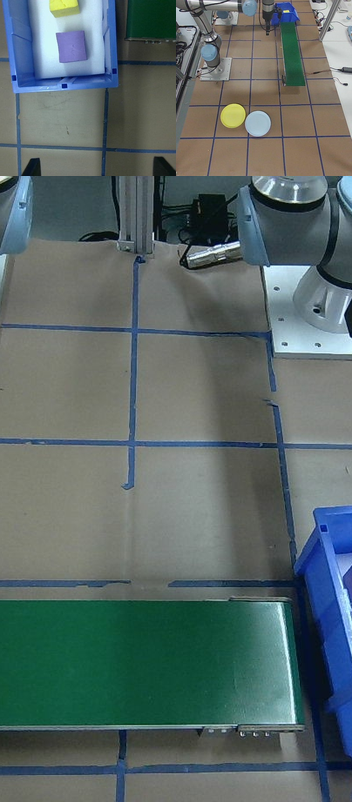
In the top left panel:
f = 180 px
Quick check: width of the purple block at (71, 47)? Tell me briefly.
Maybe 2.2 inches.
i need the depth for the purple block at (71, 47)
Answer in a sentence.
It's about 15.1 inches away.
